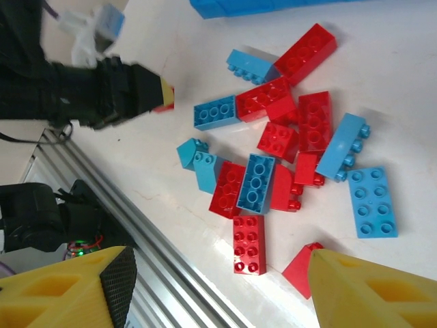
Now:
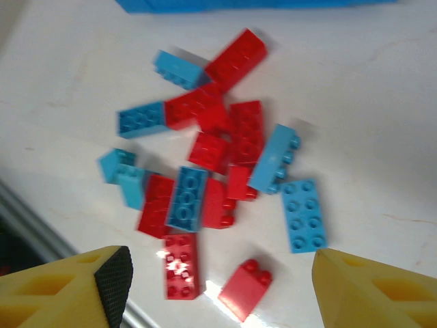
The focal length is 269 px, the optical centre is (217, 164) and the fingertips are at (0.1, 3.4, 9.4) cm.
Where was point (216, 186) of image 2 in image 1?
[284, 173]
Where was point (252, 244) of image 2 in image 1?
[317, 228]
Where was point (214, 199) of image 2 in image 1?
[281, 185]
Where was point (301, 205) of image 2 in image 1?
[369, 192]
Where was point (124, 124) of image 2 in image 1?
[199, 117]
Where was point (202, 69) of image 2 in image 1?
[272, 64]
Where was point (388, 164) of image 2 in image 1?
out of view
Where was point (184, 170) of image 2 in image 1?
[254, 157]
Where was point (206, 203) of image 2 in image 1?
[274, 188]
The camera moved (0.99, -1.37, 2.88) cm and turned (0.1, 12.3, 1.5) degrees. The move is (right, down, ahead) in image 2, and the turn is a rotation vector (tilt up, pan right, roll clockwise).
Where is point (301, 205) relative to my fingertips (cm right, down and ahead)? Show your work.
Same point in image 1: (369, 192)
Lens distortion: small
With the camera's turn undone = (369, 192) rotated by (-0.1, -12.3, -1.5) degrees = (301, 187)
Shift in y = 187 - 205 = -18 px
Pixels from centre = 187 - 164 = 23 px
Depth = (focal length × move down - pixels from centre × move ahead) / shift = (269 × (-1.37) - 23 × 2.88) / (-18) = (-368.53 - 66.24) / (-18) = -434.77 / (-18) = 24.2 cm
Right of the camera = (x - centre x) × depth / focal length = (301 - 217) × 24.2 / 269 = 7.6 cm
Down from the camera = (y - centre y) × depth / focal length = (205 - 164) × 24.2 / 269 = 3.7 cm
Offset = (right, down, depth) - fingertips = (7.6, 3.7, 24.2) - (0.1, 3.4, 9.4) = (7.5, 0.3, 14.8) cm
Between the fingers? no
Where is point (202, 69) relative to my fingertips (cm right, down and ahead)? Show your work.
Same point in image 1: (272, 64)
Lens distortion: small
With the camera's turn undone = (272, 64) rotated by (-0.1, -12.3, -1.5) degrees = (211, 66)
Shift in x = 211 - 202 = 9 px, too small to triangulate
Depth ≈ 28.8 cm
Right of the camera = (x - centre x) × depth / focal length = (202 - 217) × 28.8 / 269 = -1.6 cm
Down from the camera = (y - centre y) × depth / focal length = (69 - 164) × 28.8 / 269 = -10.2 cm
Offset = (right, down, depth) - fingertips = (-1.6, -10.2, 28.8) - (0.1, 3.4, 9.4) = (-1.7, -13.6, 19.4) cm
Between the fingers? no
